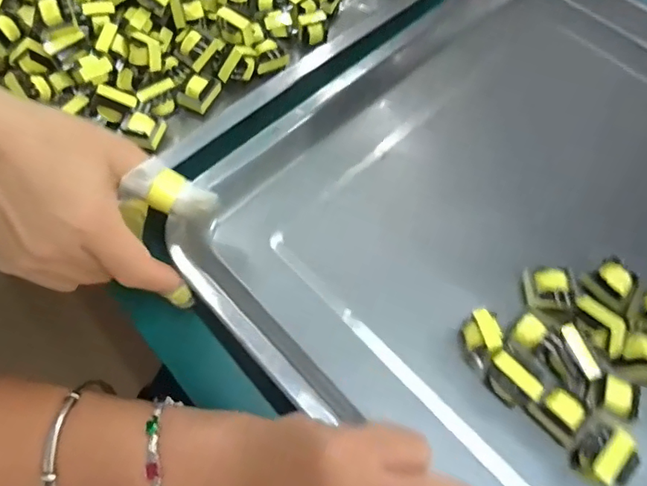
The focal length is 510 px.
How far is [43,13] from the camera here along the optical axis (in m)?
0.285

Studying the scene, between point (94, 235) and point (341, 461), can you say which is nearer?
point (341, 461)

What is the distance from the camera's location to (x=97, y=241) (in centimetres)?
23.2

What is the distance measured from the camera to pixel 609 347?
264 millimetres

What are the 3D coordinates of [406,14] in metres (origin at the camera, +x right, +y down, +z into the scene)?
(0.061, -0.169, 0.359)

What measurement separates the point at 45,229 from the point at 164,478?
0.124 metres

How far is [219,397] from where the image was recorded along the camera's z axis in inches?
12.25

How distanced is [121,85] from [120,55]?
0.064 feet

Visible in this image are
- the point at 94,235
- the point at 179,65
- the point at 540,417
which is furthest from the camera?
the point at 179,65

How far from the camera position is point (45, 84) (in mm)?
302

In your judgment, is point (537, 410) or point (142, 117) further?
point (142, 117)

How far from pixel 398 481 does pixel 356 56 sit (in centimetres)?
26.0

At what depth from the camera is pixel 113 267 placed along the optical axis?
9.44 inches

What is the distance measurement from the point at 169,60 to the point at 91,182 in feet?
0.460

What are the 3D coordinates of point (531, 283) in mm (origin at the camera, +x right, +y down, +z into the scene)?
(113, 20, 282)

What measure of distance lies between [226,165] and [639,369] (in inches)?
9.52

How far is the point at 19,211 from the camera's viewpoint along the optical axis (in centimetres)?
22.7

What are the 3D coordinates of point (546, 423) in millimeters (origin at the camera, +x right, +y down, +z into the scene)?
(105, 83, 252)

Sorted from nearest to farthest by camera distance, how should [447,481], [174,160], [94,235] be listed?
[447,481] → [94,235] → [174,160]

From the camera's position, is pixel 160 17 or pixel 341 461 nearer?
pixel 341 461

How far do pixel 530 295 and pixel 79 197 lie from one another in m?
0.233

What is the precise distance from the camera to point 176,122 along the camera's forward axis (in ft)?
1.103

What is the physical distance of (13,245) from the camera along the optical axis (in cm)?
23.0
